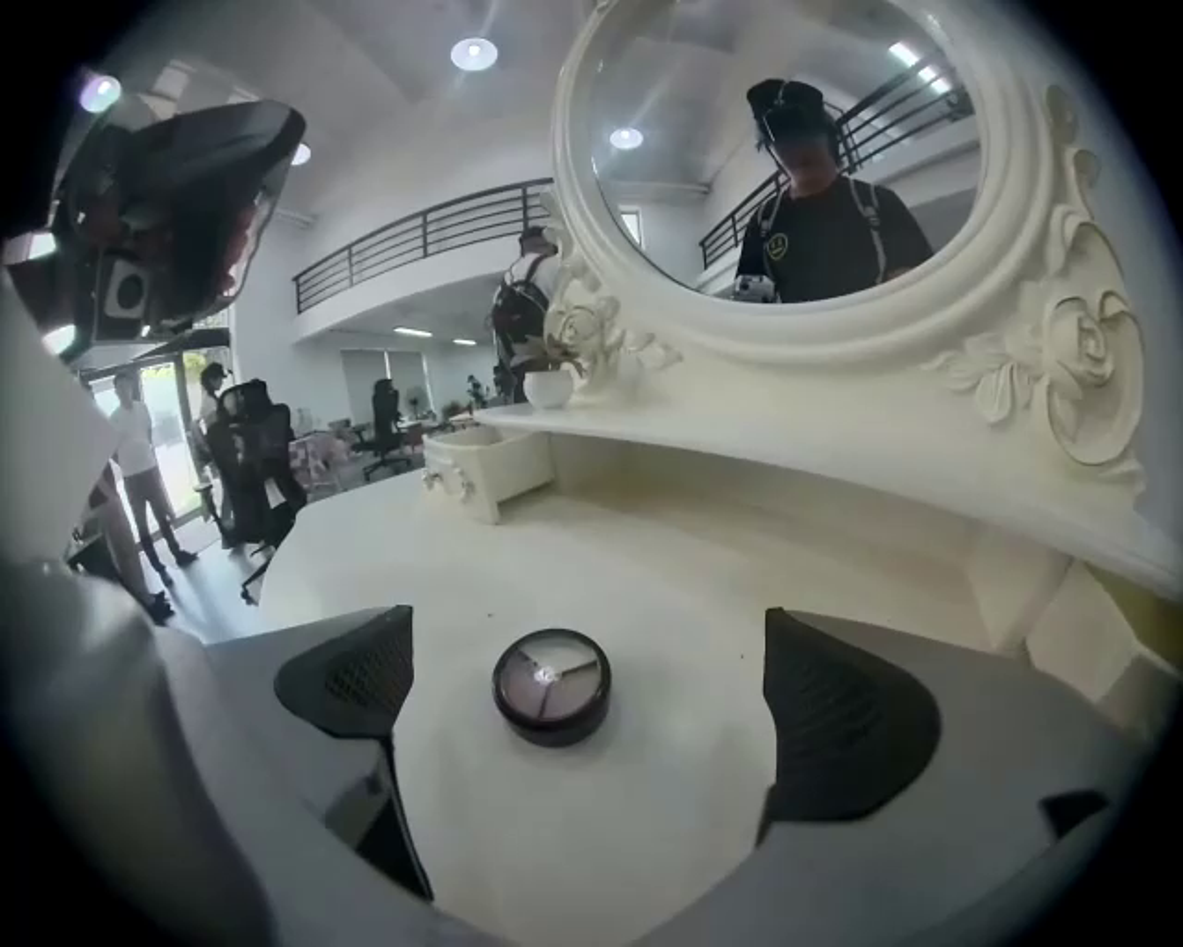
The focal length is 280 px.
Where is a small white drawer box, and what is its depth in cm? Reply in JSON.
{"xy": [487, 467], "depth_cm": 23.6}
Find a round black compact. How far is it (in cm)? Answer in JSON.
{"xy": [549, 685], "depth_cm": 8.8}
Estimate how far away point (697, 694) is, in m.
0.091
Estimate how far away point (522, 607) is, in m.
0.147
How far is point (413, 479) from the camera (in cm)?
39.0
